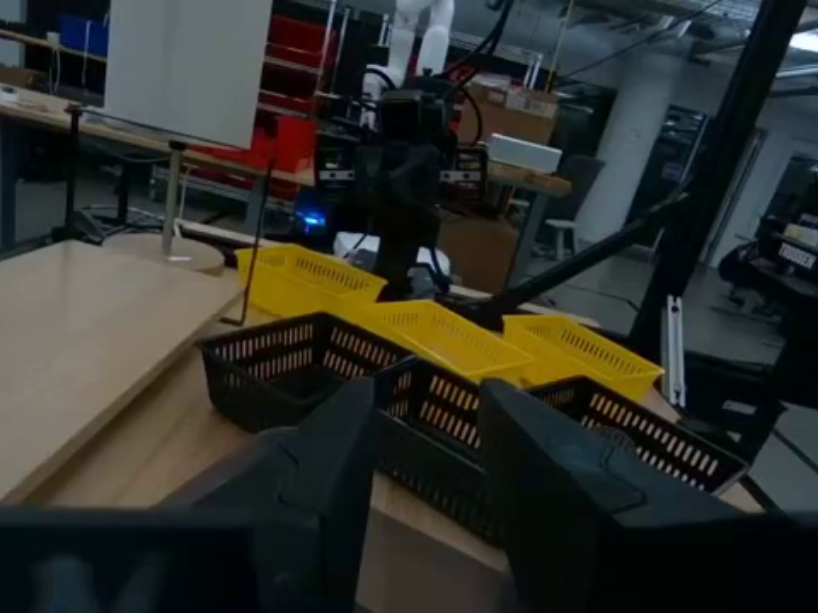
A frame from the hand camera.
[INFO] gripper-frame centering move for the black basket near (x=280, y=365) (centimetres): left 10.7, down 16.4
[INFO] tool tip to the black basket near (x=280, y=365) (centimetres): 41.4
